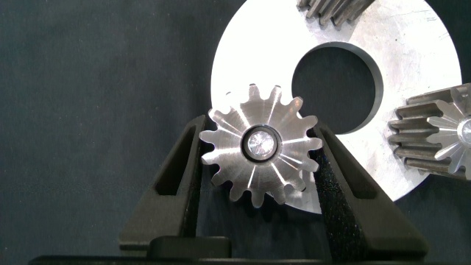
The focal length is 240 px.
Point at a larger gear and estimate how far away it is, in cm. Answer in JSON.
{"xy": [262, 143], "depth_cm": 9.6}
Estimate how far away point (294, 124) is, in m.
0.096
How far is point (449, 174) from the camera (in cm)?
11.1
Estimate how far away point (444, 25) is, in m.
0.141
